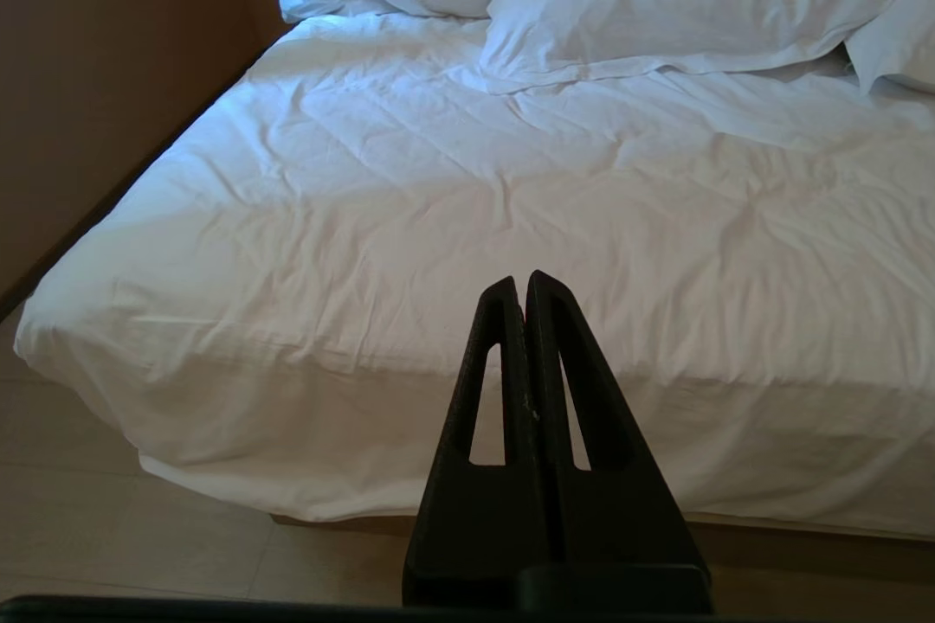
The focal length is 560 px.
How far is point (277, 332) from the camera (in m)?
0.586
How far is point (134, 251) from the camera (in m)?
0.665
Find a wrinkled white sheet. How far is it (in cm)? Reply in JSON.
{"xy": [773, 217], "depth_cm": 67.2}
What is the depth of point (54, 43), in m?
1.659
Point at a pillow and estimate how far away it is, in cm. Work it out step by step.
Position in the image: (558, 40)
Edges: (486, 46), (835, 46)
Size in pixels = 835 - 486 = 349 px
Real size ≈ 61.5 cm
Distance = focal length · real size / size in pixels = 560 · 61.5 / 349 = 98.7 cm
